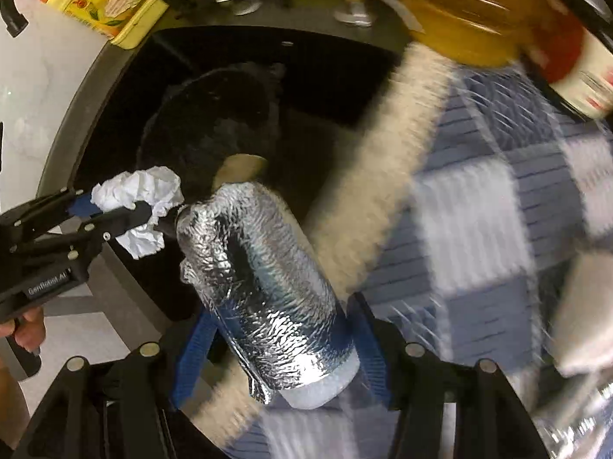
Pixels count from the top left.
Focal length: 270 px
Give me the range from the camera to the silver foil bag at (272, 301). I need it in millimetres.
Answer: 91 mm.
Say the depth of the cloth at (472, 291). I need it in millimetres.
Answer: 134 mm.
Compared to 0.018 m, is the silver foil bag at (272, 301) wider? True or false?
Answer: True.
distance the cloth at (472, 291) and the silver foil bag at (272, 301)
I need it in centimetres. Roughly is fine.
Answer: 13 cm.
